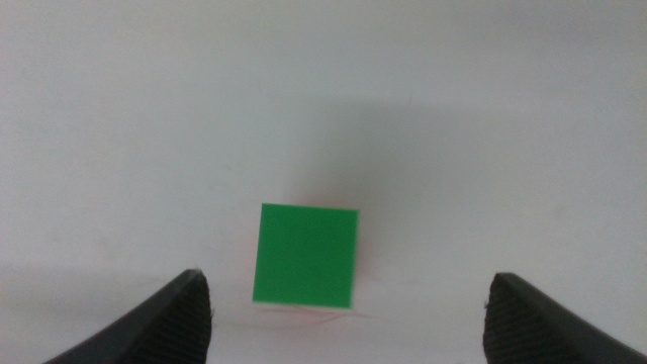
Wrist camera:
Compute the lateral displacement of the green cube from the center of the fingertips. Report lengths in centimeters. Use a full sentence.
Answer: The lateral move that lines the hand up with the green cube is 1.6cm left.
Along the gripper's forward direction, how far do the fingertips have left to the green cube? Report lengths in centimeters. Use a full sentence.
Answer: Along the tool axis, the green cube sits beyond the tool tip by 11.0cm.
